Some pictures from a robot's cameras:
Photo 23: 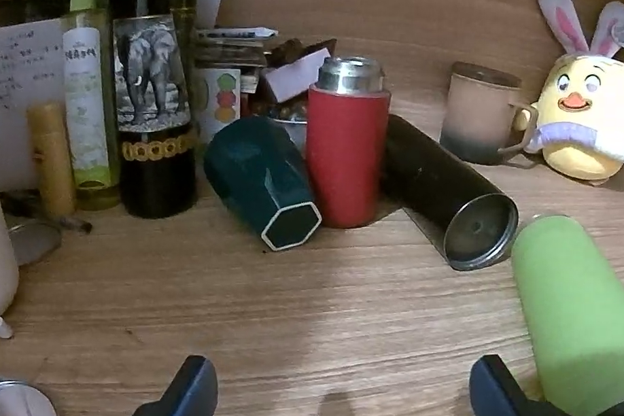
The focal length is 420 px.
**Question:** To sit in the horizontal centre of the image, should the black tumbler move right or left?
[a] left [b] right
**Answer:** a

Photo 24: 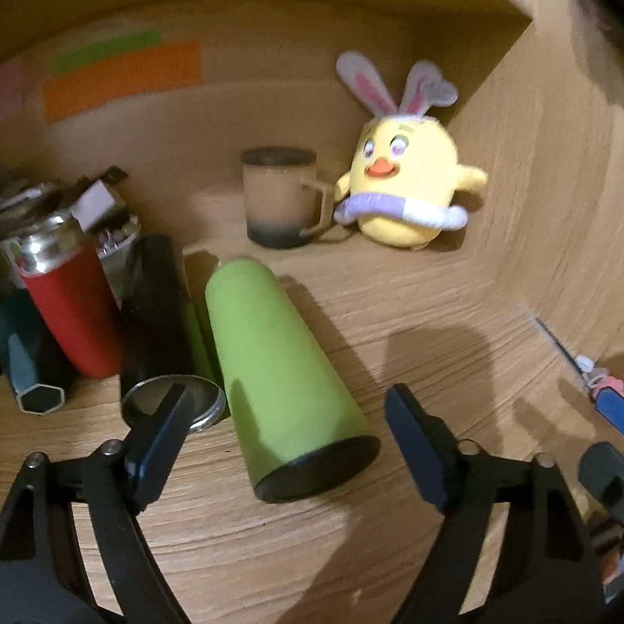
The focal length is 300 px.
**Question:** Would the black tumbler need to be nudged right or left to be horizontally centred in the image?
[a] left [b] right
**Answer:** b

